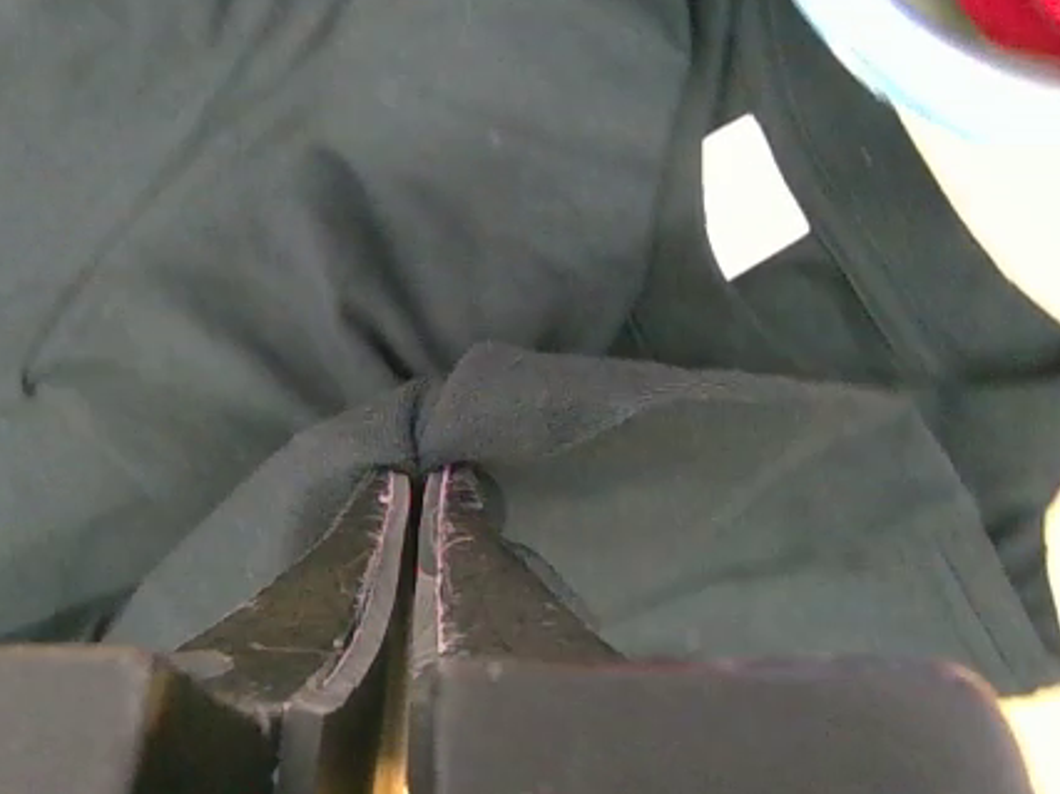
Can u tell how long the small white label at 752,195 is roughly 3.3 cm
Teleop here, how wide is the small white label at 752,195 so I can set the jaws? roughly 2.1 cm
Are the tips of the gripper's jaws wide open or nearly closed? Nearly closed
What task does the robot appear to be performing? Handling a garment
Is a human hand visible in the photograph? No, none is visible.
